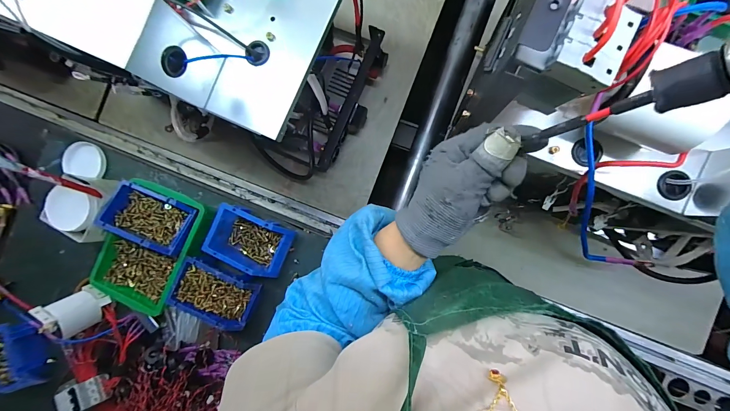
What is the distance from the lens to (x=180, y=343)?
661mm

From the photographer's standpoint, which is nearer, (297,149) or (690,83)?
(690,83)

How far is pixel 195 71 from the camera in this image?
0.36 meters

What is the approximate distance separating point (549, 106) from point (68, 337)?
0.94 metres

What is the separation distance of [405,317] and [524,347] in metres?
0.09

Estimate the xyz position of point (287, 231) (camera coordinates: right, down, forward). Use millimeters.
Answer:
(-161, 55, 638)

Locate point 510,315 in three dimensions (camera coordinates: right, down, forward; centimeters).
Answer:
(12.0, 9.1, 25.2)

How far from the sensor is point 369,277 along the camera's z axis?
0.28 m

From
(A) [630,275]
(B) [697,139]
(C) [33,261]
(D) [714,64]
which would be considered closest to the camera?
(D) [714,64]

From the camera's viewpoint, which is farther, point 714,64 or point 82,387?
point 82,387

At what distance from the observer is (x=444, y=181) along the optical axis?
0.839 ft

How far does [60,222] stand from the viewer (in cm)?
62.2

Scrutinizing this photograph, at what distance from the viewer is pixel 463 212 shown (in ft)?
0.82

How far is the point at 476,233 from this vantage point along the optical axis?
64.1cm

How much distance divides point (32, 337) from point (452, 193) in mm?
926

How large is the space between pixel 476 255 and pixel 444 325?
1.464 ft

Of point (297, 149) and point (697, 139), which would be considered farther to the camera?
point (297, 149)

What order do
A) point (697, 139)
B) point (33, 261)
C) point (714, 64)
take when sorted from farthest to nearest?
point (33, 261) → point (697, 139) → point (714, 64)

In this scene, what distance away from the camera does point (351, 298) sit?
308 millimetres

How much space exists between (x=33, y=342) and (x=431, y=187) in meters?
0.92

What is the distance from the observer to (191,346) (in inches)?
26.23

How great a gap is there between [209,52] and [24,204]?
818mm

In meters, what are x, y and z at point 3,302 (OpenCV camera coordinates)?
(-0.836, 0.224, 0.708)
